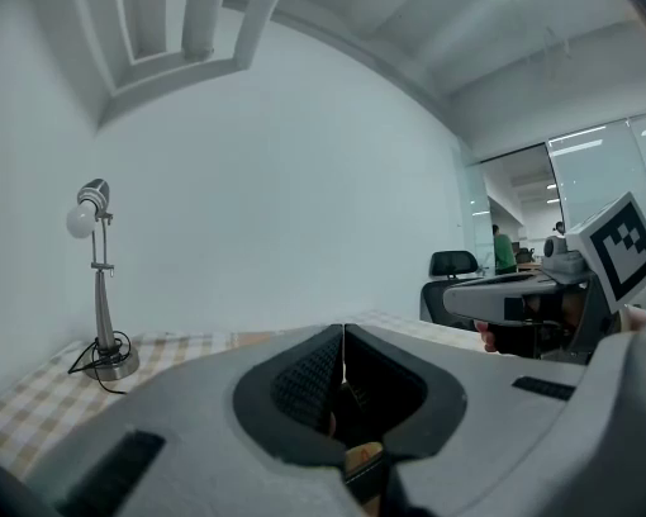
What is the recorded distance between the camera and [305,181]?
75.9 centimetres

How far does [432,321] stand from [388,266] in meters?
0.502

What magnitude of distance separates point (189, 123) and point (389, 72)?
2.012m

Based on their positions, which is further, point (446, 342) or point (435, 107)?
point (435, 107)

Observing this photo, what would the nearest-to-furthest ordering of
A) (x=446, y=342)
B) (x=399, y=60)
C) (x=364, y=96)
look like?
(x=446, y=342) < (x=364, y=96) < (x=399, y=60)

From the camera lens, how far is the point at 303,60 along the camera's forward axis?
726 millimetres

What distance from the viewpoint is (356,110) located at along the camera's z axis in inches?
35.36

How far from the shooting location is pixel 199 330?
0.581 meters

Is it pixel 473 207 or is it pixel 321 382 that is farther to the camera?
pixel 473 207

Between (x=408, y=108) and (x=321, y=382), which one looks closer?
(x=321, y=382)

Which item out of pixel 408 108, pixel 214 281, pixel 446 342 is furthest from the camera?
pixel 408 108

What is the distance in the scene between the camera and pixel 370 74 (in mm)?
973

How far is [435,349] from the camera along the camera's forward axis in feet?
0.236

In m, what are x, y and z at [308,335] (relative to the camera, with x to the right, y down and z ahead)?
(-0.008, 0.040, 0.099)

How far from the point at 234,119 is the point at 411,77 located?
7.711 ft

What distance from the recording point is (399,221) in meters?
1.042

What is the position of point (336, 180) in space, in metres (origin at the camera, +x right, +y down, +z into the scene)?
(0.058, -0.360, 0.831)

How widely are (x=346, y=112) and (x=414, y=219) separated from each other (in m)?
0.780

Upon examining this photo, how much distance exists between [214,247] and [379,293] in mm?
770

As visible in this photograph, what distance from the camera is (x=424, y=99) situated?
165.3 cm

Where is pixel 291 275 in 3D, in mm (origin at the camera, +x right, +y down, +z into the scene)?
(-119, 67, 737)

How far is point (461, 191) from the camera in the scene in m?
1.552

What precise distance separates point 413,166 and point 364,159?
0.484 metres
